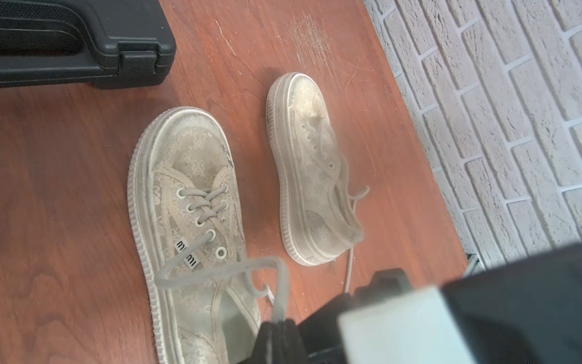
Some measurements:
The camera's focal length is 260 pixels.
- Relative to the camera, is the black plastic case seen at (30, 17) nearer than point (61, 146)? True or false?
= true
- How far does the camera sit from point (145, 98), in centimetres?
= 27.5
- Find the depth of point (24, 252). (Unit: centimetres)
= 18.9
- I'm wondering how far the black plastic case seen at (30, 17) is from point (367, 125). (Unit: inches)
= 19.7
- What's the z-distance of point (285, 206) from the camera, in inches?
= 13.3
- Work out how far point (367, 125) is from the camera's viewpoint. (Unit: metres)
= 0.546
